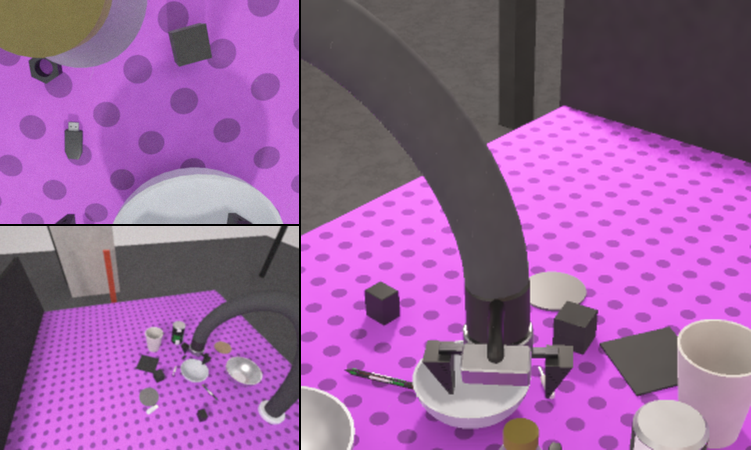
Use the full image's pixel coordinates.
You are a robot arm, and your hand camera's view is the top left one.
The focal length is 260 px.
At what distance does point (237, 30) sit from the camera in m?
0.177

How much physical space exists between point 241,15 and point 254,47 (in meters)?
0.023

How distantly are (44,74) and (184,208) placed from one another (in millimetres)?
158

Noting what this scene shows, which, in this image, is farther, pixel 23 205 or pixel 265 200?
pixel 23 205

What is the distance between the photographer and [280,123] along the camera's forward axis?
0.202 metres

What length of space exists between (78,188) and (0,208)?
0.075m

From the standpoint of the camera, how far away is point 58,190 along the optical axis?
0.215m

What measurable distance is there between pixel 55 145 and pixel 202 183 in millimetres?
123

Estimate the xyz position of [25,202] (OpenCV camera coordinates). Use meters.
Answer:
(-0.109, 0.080, 0.218)

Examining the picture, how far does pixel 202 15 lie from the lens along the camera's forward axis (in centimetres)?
17.3

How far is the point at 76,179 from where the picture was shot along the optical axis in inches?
8.34

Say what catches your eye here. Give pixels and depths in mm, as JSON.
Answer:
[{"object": "plug", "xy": [73, 140], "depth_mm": 194}, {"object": "nut", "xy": [39, 72], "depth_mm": 175}, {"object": "block", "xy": [190, 44], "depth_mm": 158}, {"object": "bottle", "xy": [59, 27], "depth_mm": 50}]

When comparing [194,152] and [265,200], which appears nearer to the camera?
[265,200]

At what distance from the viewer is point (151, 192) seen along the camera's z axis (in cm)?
21.1

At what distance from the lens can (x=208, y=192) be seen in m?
0.216

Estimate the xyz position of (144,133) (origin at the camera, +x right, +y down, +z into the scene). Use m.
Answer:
(-0.004, 0.016, 0.200)

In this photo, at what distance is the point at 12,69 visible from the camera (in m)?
0.179
